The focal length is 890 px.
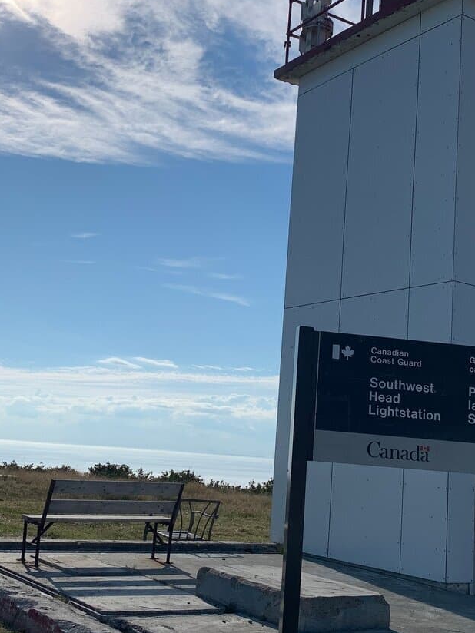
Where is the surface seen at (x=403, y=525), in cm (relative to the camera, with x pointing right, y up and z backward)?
(218, -272, -1166)

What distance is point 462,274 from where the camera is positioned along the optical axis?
37.7 ft

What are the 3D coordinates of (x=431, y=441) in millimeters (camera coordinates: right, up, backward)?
(1593, -1022, -7284)

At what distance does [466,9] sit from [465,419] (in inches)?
272

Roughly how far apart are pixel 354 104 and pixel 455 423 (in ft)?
25.5

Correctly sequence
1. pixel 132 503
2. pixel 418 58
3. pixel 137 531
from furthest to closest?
pixel 137 531 > pixel 418 58 > pixel 132 503

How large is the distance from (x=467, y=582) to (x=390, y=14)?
7935 mm

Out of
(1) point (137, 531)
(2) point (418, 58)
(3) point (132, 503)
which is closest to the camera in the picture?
(3) point (132, 503)

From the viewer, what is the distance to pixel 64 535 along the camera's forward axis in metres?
14.7

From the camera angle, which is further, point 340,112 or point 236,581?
point 340,112

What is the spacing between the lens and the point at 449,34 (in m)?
12.1

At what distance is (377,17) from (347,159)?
2.19 m

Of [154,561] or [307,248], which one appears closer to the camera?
[154,561]

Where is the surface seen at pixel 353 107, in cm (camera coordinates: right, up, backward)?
(184, 330, -1388)

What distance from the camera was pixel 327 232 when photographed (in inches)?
555

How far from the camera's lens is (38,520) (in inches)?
394

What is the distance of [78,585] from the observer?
29.1 feet

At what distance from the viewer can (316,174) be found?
14.6m

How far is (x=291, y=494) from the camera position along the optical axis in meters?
6.85

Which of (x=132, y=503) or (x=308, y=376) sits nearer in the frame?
(x=308, y=376)

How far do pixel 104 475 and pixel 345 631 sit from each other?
22.8 meters

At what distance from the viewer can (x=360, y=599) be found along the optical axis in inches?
303

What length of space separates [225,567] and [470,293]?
469 centimetres
